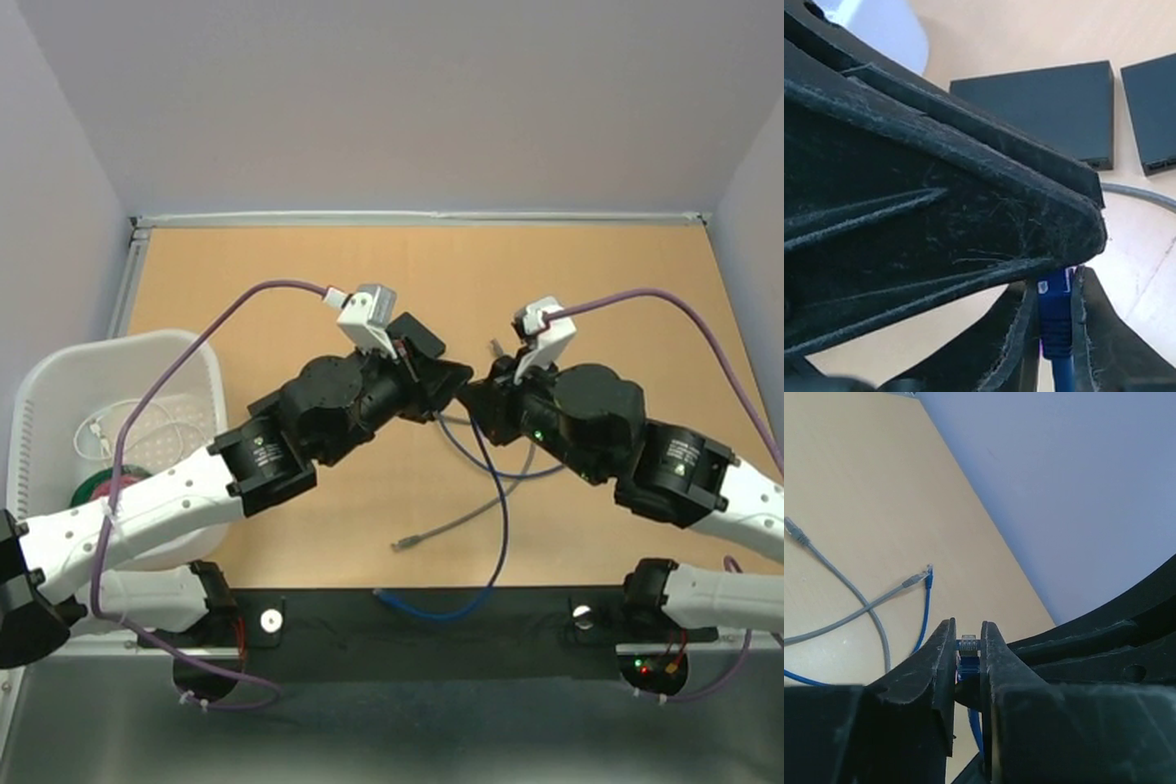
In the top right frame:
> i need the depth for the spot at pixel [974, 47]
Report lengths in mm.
About 591 mm from the camera.
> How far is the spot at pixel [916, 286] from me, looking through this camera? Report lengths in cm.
I'd say 12.7 cm.
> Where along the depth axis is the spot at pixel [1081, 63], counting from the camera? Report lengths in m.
0.499 m.
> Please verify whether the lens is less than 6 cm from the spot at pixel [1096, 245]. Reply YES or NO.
NO
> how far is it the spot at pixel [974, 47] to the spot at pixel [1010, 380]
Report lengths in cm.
roughly 53.8 cm
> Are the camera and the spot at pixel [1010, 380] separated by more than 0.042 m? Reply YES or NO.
YES
